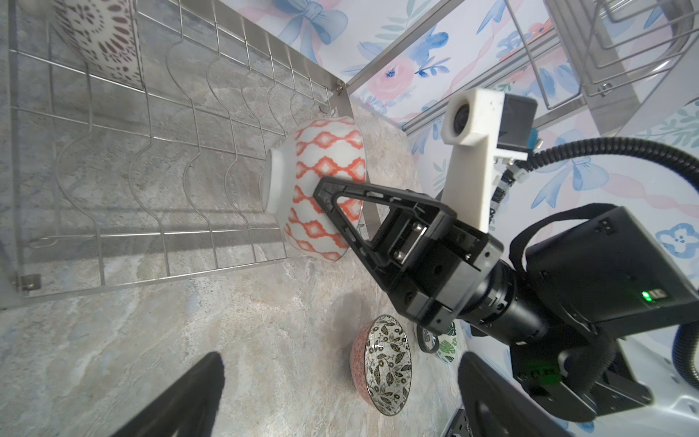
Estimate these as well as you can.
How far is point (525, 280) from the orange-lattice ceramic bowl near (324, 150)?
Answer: 174 mm.
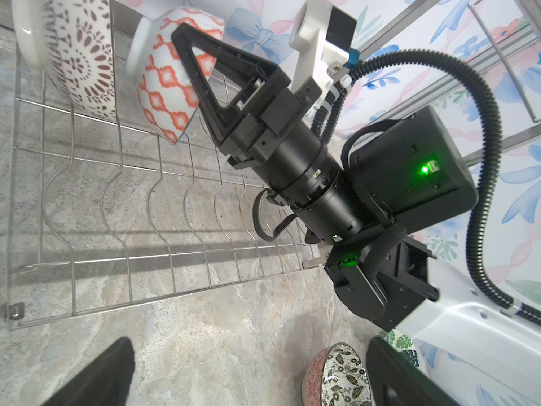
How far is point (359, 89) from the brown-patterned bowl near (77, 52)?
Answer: 642 mm.
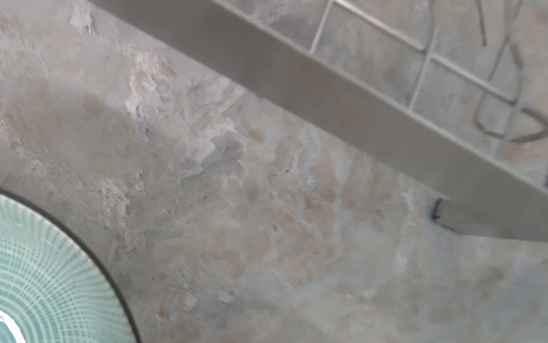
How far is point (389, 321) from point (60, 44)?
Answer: 187 mm.
